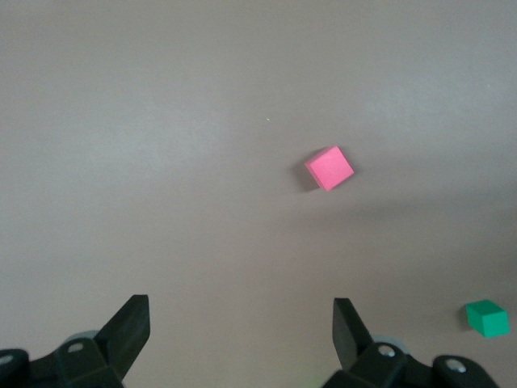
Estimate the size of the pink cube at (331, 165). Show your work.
Real size ≈ 6.3 cm
Edge pixels: (314, 177), (344, 158)
Size in the image = √((344 - 314)² + (177 - 158)²) = 36 px
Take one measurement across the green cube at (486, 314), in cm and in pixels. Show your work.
Real size ≈ 7.1 cm
Edge pixels: (483, 300), (491, 336)
Size in the image = √((491 - 483)² + (336 - 300)²) = 37 px
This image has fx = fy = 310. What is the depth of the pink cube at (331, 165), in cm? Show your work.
Depth = focal length · real size / size in the image = 310 · 6.3 / 36 = 54.2 cm
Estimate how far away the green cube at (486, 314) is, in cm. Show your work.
Depth = focal length · real size / size in the image = 310 · 7.1 / 37 = 59.5 cm
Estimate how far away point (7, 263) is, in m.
0.639
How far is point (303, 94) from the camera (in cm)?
60.1
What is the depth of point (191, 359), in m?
0.674
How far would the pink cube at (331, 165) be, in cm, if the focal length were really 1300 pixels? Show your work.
Depth = focal length · real size / size in the image = 1300 · 6.3 / 36 = 227.5 cm
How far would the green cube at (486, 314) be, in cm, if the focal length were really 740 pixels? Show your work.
Depth = focal length · real size / size in the image = 740 · 7.1 / 37 = 142.0 cm
